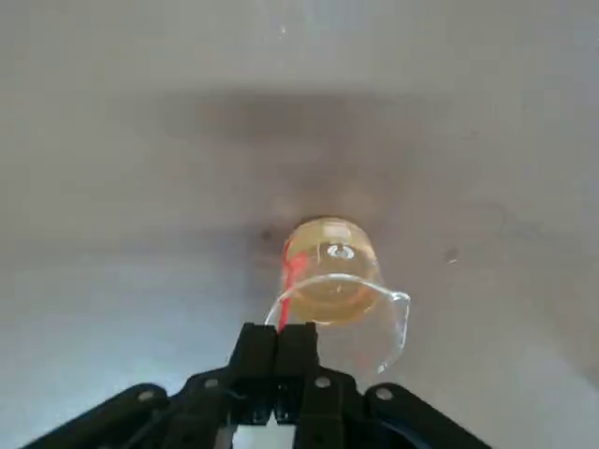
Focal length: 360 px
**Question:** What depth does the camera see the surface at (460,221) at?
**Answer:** 11.1 inches

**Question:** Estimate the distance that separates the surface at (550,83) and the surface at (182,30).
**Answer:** 9.4 inches

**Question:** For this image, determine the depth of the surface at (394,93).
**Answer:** 9.3 inches

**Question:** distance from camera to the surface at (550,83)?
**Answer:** 9.3 inches

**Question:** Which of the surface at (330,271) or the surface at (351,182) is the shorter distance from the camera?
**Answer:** the surface at (330,271)

